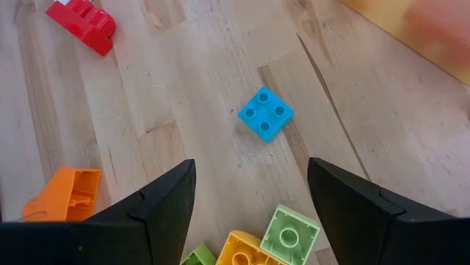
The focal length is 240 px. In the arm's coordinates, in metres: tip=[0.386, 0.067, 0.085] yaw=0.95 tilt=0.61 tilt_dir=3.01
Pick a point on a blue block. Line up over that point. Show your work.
Blue block: pixel (266, 114)
Going straight down, the gripper lands at: (281, 172)
Gap right in the picture ~ -0.007 m
Gap up in the picture ~ 0.044 m
Picture right, in the arm's axes = (cos(yaw), sin(yaw)) = (cos(0.95), sin(0.95)) = (0.582, 0.813)
Picture up, in the arm's axes = (-sin(yaw), cos(yaw)) = (-0.813, 0.582)
Move = gap right * picture right + gap up * picture up = -0.007 * (0.582, 0.813) + 0.044 * (-0.813, 0.582) = (-0.040, 0.020) m
Target = tip + move = (0.386, 0.067) + (-0.040, 0.020) = (0.346, 0.087) m
Length of the move = sqrt((-0.040)**2 + 0.020**2) = 0.045 m
Lined up before moving (within 0.02 m)? 0.045 >= 0.02, so no
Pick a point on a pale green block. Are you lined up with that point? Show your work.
Pale green block: pixel (291, 235)
Going straight down, the gripper lands at: (281, 172)
Gap right in the picture ~ 0.008 m
Gap up in the picture ~ -0.044 m
Picture right, in the arm's axes = (cos(yaw), sin(yaw)) = (cos(0.95), sin(0.95)) = (0.582, 0.813)
Picture up, in the arm's axes = (-sin(yaw), cos(yaw)) = (-0.813, 0.582)
Move = gap right * picture right + gap up * picture up = 0.008 * (0.582, 0.813) + (-0.044) * (-0.813, 0.582) = (0.040, -0.019) m
Target = tip + move = (0.386, 0.067) + (0.040, -0.019) = (0.426, 0.048) m
Length of the move = sqrt(0.040**2 + (-0.019)**2) = 0.044 m
Lined up (within 0.02 m)? 0.044 >= 0.02, so no
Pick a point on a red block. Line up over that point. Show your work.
Red block: pixel (82, 18)
Going straight down, the gripper lands at: (281, 172)
Gap right in the picture ~ -0.187 m
Gap up in the picture ~ 0.150 m
Picture right, in the arm's axes = (cos(yaw), sin(yaw)) = (cos(0.95), sin(0.95)) = (0.582, 0.813)
Picture up, in the arm's axes = (-sin(yaw), cos(yaw)) = (-0.813, 0.582)
Move = gap right * picture right + gap up * picture up = -0.187 * (0.582, 0.813) + 0.150 * (-0.813, 0.582) = (-0.231, -0.065) m
Target = tip + move = (0.386, 0.067) + (-0.231, -0.065) = (0.155, 0.002) m
Length of the move = sqrt((-0.231)**2 + (-0.065)**2) = 0.240 m
Lined up before moving (within 0.02 m)? 0.240 >= 0.02, so no
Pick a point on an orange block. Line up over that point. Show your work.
Orange block: pixel (64, 202)
Going straight down, the gripper lands at: (281, 172)
Gap right in the picture ~ -0.183 m
Gap up in the picture ~ -0.028 m
Picture right, in the arm's axes = (cos(yaw), sin(yaw)) = (cos(0.95), sin(0.95)) = (0.582, 0.813)
Picture up, in the arm's axes = (-sin(yaw), cos(yaw)) = (-0.813, 0.582)
Move = gap right * picture right + gap up * picture up = -0.183 * (0.582, 0.813) + (-0.028) * (-0.813, 0.582) = (-0.084, -0.165) m
Target = tip + move = (0.386, 0.067) + (-0.084, -0.165) = (0.302, -0.098) m
Length of the move = sqrt((-0.084)**2 + (-0.165)**2) = 0.185 m
Lined up before moving (within 0.02 m)? 0.185 >= 0.02, so no
